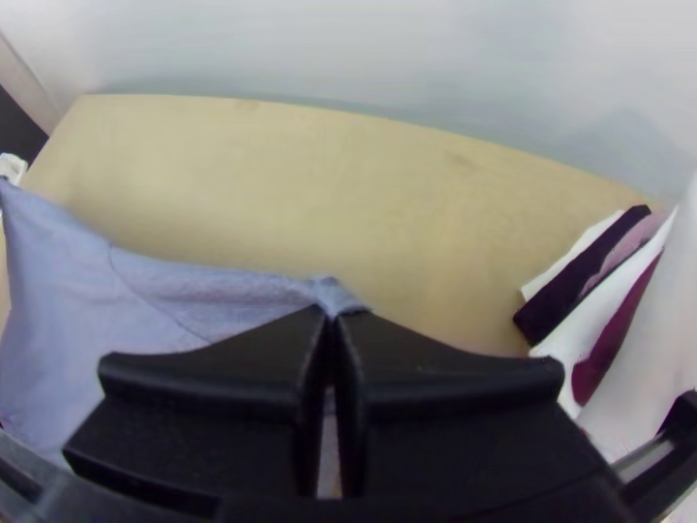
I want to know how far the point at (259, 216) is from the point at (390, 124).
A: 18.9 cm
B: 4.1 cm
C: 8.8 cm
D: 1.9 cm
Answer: A: 18.9 cm
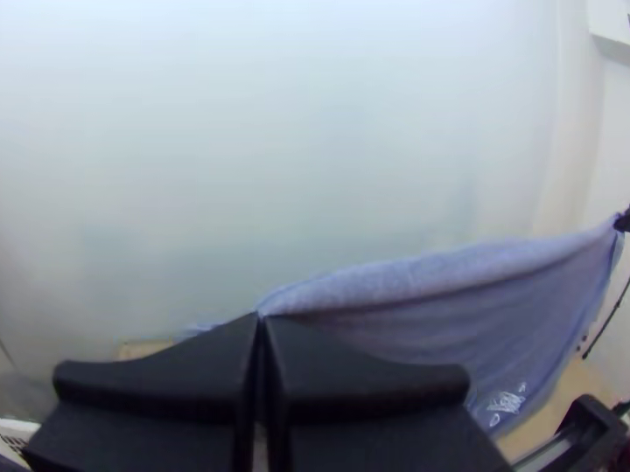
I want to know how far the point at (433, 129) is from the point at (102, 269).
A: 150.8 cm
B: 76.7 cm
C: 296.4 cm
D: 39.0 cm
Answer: B: 76.7 cm
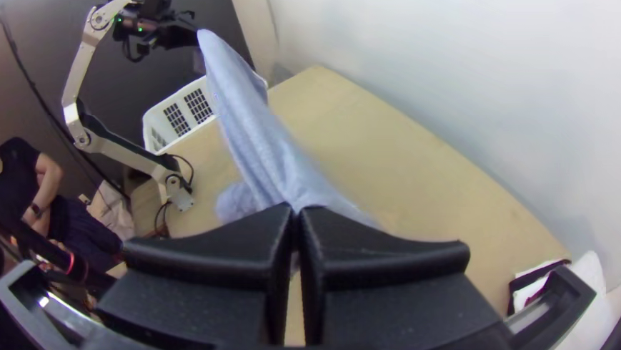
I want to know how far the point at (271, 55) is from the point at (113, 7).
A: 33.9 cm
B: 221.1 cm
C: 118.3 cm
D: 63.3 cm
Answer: C: 118.3 cm
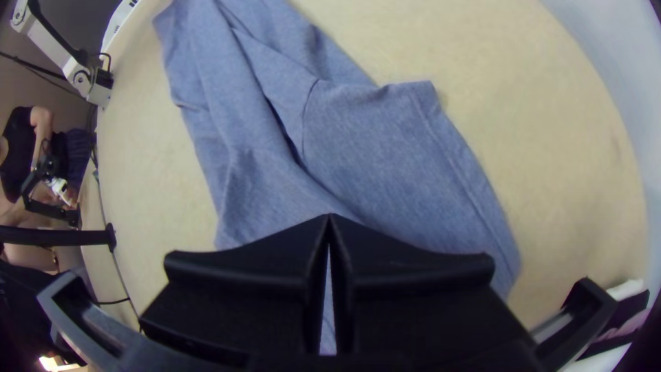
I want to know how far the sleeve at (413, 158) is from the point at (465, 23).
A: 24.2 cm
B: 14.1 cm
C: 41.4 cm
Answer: B: 14.1 cm
